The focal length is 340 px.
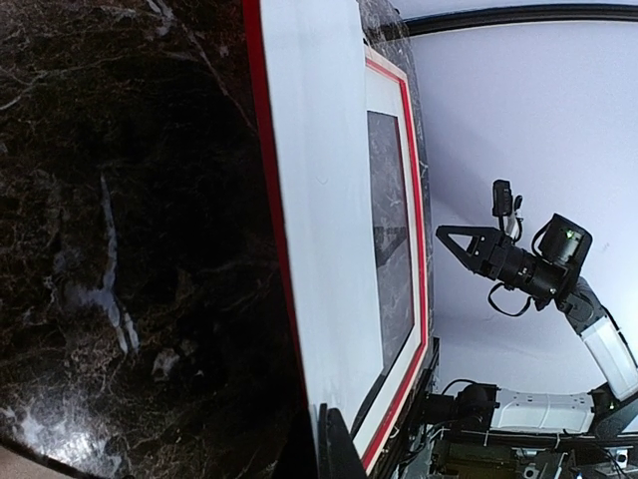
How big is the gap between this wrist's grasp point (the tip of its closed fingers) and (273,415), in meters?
0.13

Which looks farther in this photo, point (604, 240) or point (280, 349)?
point (604, 240)

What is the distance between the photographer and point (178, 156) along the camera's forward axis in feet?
0.47

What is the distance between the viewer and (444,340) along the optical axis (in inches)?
30.12

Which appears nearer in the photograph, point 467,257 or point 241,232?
point 241,232

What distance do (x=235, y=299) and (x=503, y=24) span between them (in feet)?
2.51

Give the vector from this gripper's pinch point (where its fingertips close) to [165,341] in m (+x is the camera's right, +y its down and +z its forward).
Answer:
(-0.065, -0.010, 0.043)

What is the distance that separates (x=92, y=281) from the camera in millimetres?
107

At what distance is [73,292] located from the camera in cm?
10.0

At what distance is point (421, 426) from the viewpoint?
581 millimetres

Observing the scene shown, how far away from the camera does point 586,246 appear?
0.37 m

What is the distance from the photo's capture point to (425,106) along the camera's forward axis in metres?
0.68

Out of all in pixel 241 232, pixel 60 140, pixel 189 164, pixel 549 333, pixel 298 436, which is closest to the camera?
pixel 298 436

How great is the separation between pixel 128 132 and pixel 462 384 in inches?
34.63

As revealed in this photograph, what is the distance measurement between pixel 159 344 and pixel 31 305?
0.195 ft

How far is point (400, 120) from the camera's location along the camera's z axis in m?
0.44

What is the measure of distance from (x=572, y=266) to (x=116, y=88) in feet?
1.76

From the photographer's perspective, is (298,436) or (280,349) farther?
(280,349)

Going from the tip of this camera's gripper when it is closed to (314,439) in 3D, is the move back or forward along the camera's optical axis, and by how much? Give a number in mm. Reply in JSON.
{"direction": "back", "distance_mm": 20}

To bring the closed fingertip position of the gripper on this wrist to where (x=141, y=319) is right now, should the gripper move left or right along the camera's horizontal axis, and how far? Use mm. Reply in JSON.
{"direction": "left", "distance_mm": 72}

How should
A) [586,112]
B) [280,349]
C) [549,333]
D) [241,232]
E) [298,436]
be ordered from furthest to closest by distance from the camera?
[549,333], [586,112], [280,349], [241,232], [298,436]

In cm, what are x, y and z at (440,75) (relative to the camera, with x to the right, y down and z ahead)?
(28.0, -35.7, 64.6)

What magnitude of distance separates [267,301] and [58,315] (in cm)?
12.3

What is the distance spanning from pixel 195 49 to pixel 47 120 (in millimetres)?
85

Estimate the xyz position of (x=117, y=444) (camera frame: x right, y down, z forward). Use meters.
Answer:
(-0.080, 0.084, 0.108)

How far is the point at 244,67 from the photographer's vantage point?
17.9 centimetres

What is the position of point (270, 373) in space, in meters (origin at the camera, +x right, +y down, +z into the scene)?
(-0.025, 0.082, 0.200)
